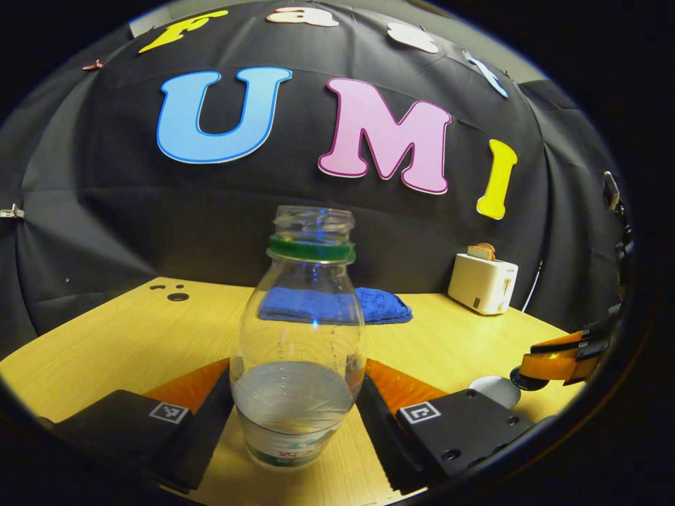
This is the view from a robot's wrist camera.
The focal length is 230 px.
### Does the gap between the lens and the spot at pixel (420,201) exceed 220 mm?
yes

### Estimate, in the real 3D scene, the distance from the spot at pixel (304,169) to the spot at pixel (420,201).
29.3 cm

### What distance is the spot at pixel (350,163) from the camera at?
44.8 cm

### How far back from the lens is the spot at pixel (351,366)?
9.1 cm

